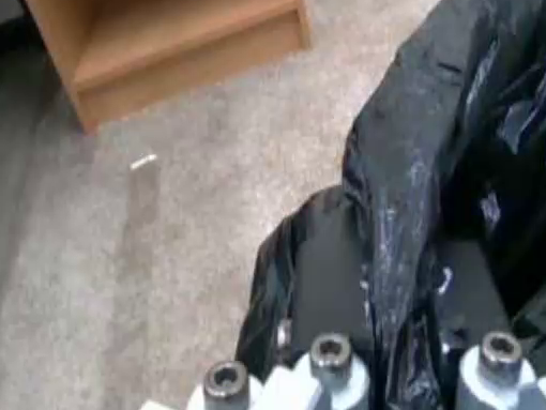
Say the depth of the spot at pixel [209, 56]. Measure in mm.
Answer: Approximately 902mm
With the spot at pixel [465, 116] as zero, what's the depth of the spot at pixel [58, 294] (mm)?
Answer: Approximately 573mm
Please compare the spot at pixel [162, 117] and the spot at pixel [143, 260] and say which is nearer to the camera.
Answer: The spot at pixel [143, 260]
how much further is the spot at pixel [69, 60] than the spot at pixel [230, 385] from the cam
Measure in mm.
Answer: Approximately 809mm
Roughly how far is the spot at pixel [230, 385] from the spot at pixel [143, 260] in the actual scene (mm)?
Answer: Approximately 623mm
